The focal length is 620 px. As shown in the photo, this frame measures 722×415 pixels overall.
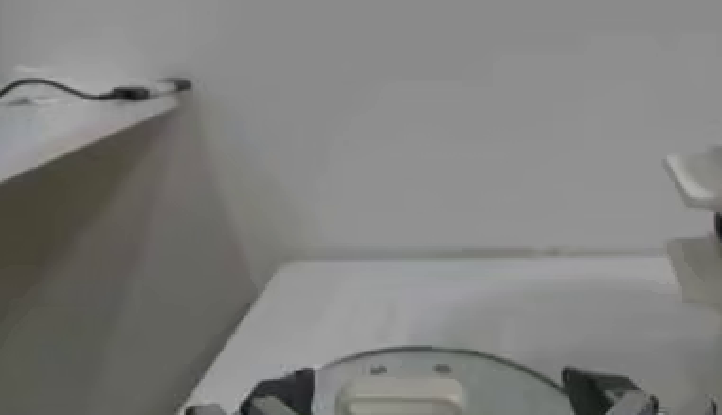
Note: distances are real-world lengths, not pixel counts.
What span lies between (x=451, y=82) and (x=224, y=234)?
0.33 m

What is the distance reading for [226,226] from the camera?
77.4 cm

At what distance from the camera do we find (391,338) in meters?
0.58

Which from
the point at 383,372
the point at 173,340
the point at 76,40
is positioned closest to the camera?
the point at 383,372

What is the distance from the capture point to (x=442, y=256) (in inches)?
28.68

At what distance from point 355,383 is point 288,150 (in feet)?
1.23

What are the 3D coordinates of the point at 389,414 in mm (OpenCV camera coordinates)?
(18, 131, 389)

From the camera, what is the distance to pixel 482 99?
0.66m

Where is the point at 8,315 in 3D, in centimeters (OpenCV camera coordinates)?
(-48.2, 14.9, 88.3)

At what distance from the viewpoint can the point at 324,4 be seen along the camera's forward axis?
66.7cm

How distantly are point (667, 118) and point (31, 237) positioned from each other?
0.79m

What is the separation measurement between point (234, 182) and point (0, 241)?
1.119 ft

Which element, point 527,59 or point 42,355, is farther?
point 42,355

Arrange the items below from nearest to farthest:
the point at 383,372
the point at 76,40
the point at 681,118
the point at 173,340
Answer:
the point at 383,372, the point at 681,118, the point at 76,40, the point at 173,340

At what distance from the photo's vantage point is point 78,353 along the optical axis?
0.88m

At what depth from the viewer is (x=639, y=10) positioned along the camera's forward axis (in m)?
0.60

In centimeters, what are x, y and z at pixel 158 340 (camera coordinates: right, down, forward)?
(-27.0, 17.8, 84.9)

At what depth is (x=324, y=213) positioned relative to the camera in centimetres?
74.2

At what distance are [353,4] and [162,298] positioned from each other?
44.6 centimetres

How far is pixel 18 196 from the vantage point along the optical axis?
0.82 m

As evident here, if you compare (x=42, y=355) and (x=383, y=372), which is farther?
(x=42, y=355)

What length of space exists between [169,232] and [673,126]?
0.60 m

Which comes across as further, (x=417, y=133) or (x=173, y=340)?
(x=173, y=340)
